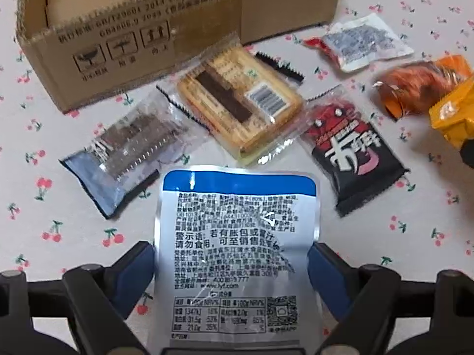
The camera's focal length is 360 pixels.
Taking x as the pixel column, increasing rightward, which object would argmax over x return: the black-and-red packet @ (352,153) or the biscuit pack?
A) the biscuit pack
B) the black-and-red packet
B
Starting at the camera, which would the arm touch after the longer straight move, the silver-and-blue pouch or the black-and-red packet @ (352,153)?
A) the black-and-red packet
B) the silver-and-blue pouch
A
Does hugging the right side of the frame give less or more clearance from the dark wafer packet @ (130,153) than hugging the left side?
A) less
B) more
B
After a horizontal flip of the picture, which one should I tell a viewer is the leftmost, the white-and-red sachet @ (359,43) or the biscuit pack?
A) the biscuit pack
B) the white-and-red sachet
B
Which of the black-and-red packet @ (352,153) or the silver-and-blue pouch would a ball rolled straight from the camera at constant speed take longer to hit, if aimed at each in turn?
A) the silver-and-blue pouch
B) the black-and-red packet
B
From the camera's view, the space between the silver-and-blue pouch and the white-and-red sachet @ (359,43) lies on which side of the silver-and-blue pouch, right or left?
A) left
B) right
B
